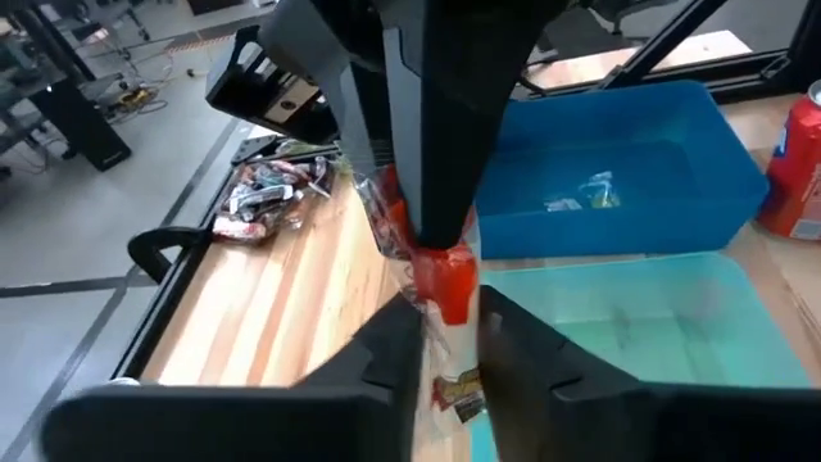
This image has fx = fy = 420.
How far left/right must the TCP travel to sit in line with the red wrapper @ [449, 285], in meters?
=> Left: 0.002 m.
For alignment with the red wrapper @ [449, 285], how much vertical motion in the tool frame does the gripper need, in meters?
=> Up: 0.013 m.
